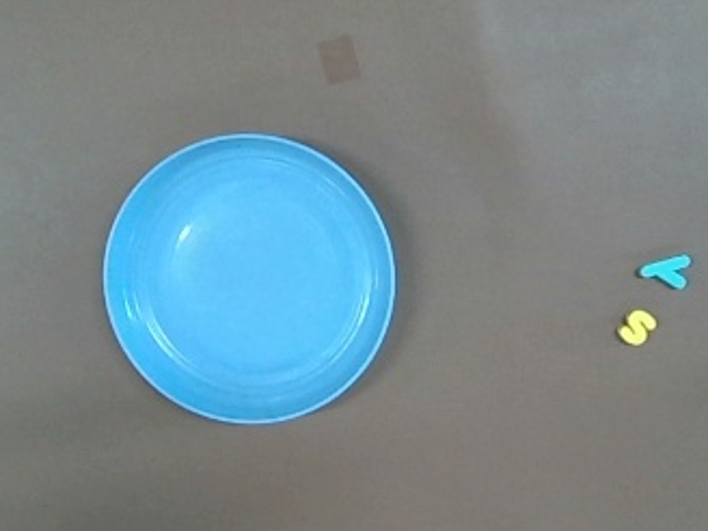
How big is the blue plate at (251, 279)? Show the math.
Physical size ~ 19.8 cm
Opposite edges: (104, 279), (396, 279)
Apparent size = 396 - 104 = 292 px
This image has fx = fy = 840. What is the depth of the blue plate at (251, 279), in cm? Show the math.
Distance from the camera = focal length * physical size / apparent size = 840 * 19.8 / 292 = 57.0 cm
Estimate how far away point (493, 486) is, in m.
0.607
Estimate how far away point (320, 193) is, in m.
0.578
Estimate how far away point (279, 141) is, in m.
0.558
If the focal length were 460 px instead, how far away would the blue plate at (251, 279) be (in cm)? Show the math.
Distance from the camera = focal length * physical size / apparent size = 460 * 19.8 / 292 = 31.2 cm
